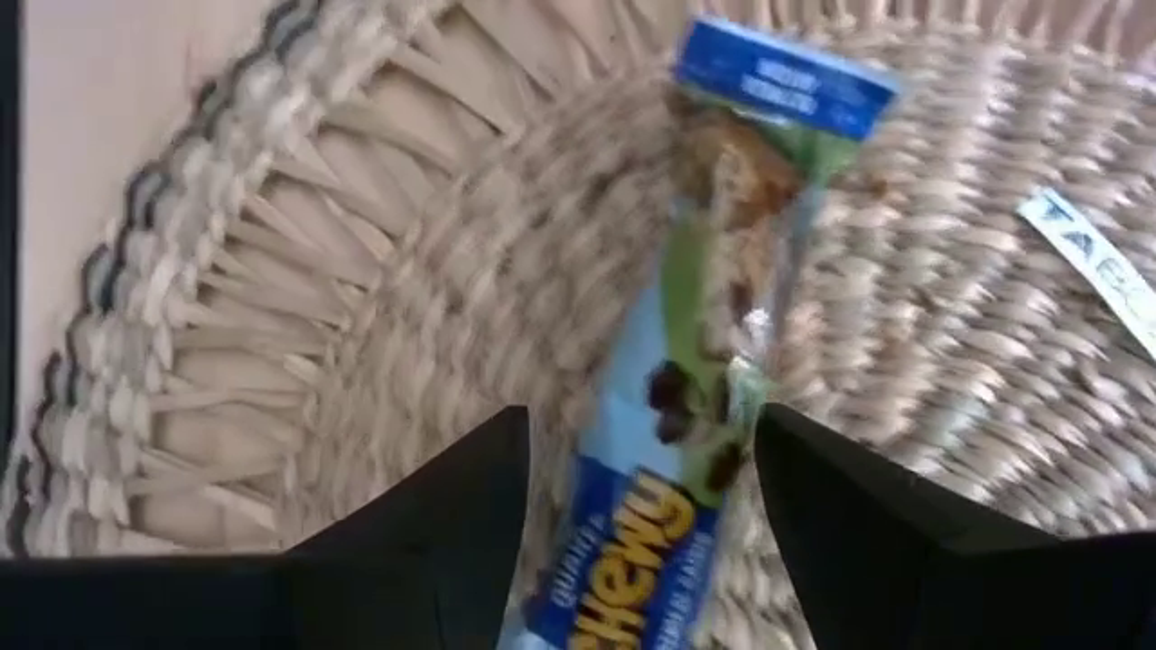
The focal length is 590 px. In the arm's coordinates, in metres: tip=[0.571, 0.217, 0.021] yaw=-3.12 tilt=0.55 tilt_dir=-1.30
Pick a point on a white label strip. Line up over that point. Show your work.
White label strip: at (1050, 213)
Spot straight below the gripper: (647, 427)
Error right in the picture ≈ 0.083 m
Error up in the picture ≈ 0.044 m
Picture right, in the arm's axes = (cos(yaw), sin(yaw)) = (cos(-3.12), sin(-3.12)) = (-1.000, -0.022)
Picture up, in the arm's axes = (-sin(yaw), cos(yaw)) = (0.022, -1.000)
Move = error right × picture right + error up × picture up = 0.083 × (-1.000, -0.022) + 0.044 × (0.022, -1.000) = (-0.082, -0.046) m
New position = tip + move = (0.571, 0.217) + (-0.082, -0.046) = (0.489, 0.171) m
Length of the move = √((-0.082)² + (-0.046)²) = 0.094 m
Already lined up (within 0.02 m)? 0.094 ≥ 0.02, so no
